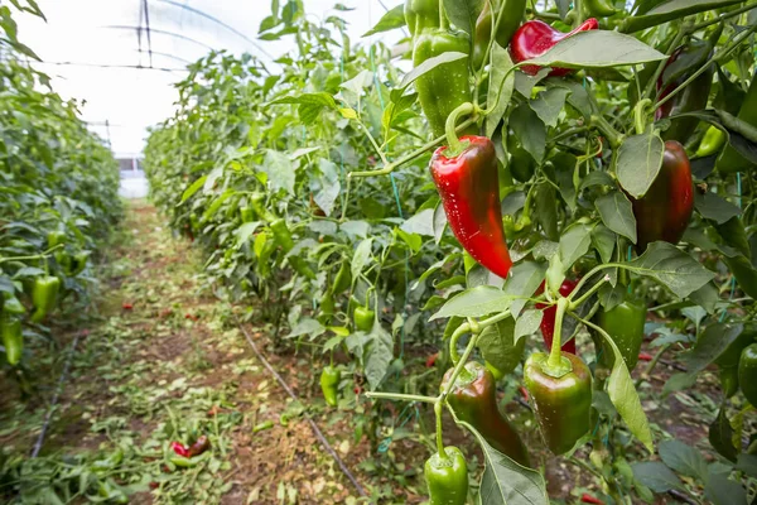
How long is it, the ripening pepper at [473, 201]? 12.1 cm
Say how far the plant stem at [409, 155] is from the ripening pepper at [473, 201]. 6.8 cm
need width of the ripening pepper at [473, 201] 4.9 cm
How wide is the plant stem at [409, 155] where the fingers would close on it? 0.6 cm
